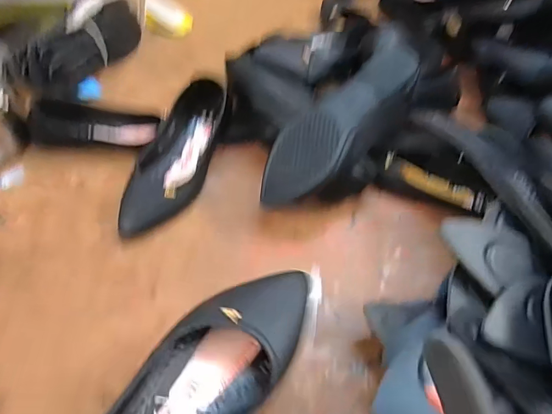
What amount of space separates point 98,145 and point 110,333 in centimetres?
29.5

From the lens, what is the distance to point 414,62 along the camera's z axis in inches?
18.32

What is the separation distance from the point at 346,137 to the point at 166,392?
32.6 centimetres

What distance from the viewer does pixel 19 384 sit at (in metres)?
0.395

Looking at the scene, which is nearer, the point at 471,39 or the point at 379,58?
the point at 379,58

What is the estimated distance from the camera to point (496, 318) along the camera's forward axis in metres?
0.334

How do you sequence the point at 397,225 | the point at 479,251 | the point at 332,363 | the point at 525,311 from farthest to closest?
1. the point at 397,225
2. the point at 332,363
3. the point at 479,251
4. the point at 525,311

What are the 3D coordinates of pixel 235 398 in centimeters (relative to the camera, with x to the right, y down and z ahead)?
(-3.0, 14.3, 29.5)

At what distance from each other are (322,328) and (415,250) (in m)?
0.161

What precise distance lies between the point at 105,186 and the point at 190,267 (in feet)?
0.570

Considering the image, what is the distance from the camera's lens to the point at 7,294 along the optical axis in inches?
17.52

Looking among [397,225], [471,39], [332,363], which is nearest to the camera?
[332,363]

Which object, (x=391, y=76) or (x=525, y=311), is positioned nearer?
(x=525, y=311)

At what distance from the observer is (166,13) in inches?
30.90

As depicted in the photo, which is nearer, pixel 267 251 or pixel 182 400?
pixel 182 400

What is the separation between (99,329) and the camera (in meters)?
0.430

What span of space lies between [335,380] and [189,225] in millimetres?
255

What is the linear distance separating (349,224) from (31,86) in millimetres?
510

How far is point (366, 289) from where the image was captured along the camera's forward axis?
0.468m

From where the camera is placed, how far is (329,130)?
1.534 ft

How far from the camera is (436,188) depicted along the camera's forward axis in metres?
0.545

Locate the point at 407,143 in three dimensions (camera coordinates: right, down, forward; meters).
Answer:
(0.172, -0.083, 0.517)

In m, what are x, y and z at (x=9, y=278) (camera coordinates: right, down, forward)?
(-0.306, 0.082, 0.453)
